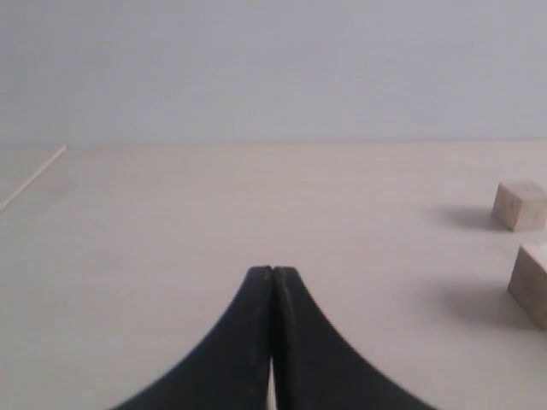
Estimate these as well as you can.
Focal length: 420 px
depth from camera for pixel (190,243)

0.469 m

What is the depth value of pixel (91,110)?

0.669 m

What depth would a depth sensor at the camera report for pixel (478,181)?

0.570 m

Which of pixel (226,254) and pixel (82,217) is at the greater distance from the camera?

pixel (82,217)

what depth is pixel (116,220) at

0.513 m

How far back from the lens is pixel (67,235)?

0.490 m

